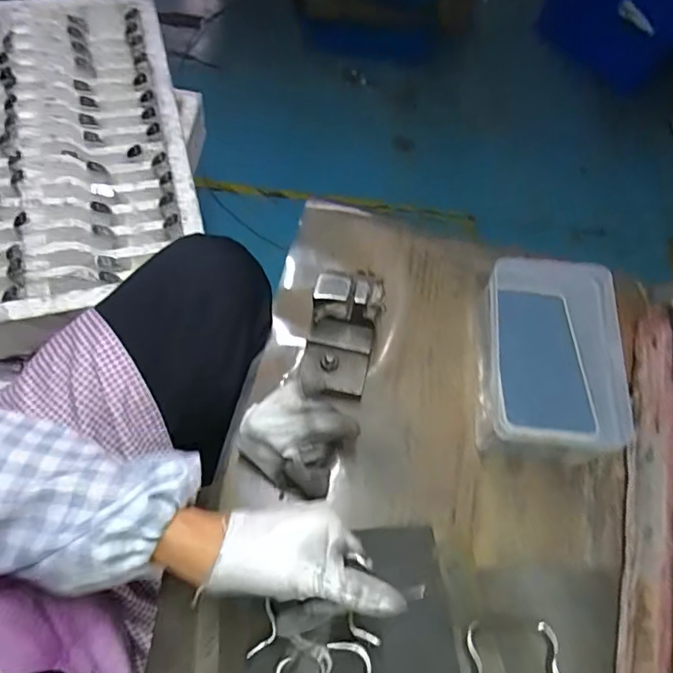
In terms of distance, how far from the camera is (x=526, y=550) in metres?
0.466

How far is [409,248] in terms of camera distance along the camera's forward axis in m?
0.608

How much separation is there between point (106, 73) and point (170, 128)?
163 millimetres

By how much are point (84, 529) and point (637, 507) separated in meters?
0.442

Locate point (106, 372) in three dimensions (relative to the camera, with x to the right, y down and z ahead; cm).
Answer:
(-19.2, 3.0, 45.3)

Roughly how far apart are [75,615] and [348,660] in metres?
0.206

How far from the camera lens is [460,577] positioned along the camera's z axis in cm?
44.7

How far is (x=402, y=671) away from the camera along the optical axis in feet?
1.320

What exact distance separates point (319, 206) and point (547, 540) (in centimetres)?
43.5

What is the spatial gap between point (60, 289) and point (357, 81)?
166.2 cm

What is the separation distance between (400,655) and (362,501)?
4.70 inches

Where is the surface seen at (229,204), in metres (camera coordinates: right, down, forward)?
(-0.326, -0.404, 1.662)

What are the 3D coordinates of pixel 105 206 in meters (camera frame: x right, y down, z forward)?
(-0.291, -0.164, 0.685)

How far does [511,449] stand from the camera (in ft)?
1.674

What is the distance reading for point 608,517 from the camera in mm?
492

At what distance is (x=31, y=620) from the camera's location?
1.248ft

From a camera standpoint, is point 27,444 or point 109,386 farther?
point 109,386

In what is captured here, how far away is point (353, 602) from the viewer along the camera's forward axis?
0.310 metres

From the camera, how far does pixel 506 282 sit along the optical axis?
0.552 metres

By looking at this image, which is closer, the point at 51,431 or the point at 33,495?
the point at 33,495

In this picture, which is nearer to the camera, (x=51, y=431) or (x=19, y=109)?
(x=51, y=431)

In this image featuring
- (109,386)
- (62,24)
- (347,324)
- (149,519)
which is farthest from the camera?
(62,24)

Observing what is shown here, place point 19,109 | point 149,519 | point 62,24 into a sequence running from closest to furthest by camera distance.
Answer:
point 149,519 → point 19,109 → point 62,24
